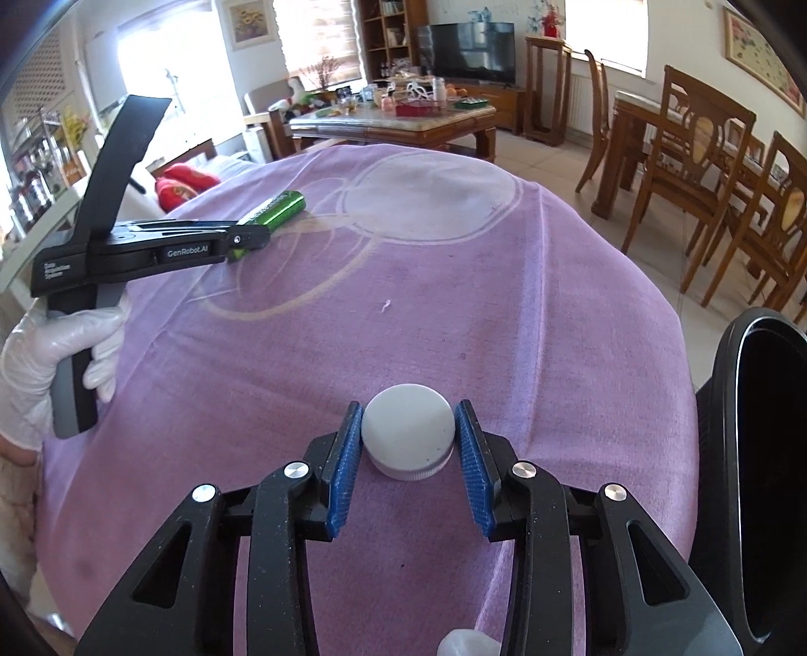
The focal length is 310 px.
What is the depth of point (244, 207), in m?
0.271
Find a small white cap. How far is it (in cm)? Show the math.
Position in the image: (407, 422)
Edges: (361, 426), (453, 437)
Apparent size = √((453 - 361)² + (437 - 426)²) = 93 px
True size ≈ 3.3 cm
Distance from the camera = focal length × true size / apparent size = 310 × 3.3 / 93 = 11.0 cm
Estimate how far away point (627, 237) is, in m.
1.200
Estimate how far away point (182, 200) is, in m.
0.796
